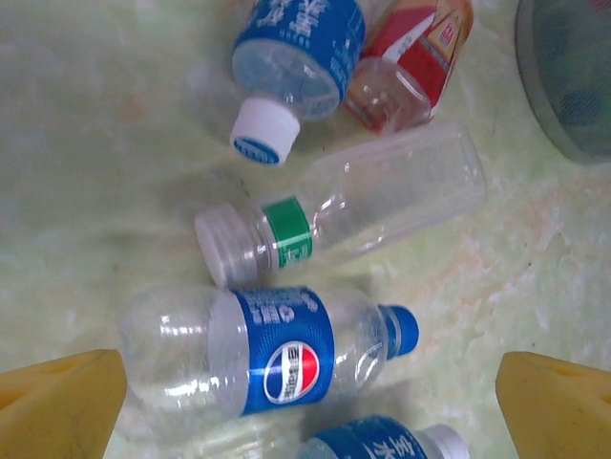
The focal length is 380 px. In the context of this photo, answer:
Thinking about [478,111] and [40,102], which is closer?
[40,102]

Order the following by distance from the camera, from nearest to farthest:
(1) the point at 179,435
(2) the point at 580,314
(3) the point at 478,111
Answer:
(1) the point at 179,435 → (3) the point at 478,111 → (2) the point at 580,314

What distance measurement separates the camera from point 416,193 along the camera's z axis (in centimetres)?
20.2

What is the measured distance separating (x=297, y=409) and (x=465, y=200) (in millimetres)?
154

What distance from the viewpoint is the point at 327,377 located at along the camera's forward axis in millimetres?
168

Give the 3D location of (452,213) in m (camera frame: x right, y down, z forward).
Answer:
(0.083, -0.009, 0.211)

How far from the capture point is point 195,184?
0.20m

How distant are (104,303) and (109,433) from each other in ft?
0.34

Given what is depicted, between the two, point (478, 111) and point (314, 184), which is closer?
point (314, 184)

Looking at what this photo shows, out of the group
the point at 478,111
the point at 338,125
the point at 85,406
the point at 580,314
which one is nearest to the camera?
the point at 85,406

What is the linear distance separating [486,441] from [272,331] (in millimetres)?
238

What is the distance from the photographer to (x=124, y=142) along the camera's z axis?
18.7 cm

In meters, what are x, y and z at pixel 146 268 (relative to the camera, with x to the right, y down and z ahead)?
(-0.079, 0.019, 0.187)

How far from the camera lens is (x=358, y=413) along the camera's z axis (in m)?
0.24

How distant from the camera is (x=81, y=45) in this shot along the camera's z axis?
0.18 meters

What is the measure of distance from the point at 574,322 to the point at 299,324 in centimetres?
33.9

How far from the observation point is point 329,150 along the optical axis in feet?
0.81

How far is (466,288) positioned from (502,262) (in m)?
0.05

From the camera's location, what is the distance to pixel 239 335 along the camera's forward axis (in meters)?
0.15

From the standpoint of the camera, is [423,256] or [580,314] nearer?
[423,256]

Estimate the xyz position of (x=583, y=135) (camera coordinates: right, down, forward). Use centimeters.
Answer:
(26.6, -9.0, 35.5)

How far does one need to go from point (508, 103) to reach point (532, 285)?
170mm

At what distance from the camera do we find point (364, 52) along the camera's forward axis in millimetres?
214
